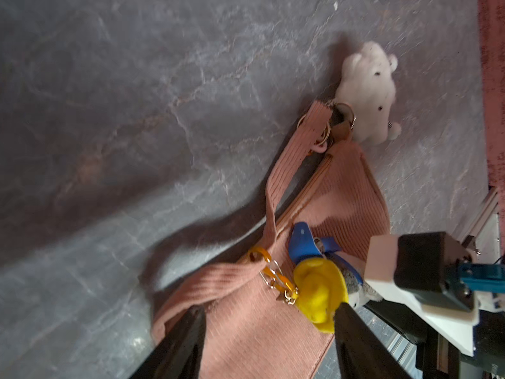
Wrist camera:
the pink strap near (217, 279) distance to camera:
15 cm
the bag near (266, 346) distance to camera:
19 cm
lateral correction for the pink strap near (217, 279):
Left
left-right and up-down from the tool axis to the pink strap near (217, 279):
4 cm left, 3 cm down
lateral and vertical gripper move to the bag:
0 cm left, 11 cm down
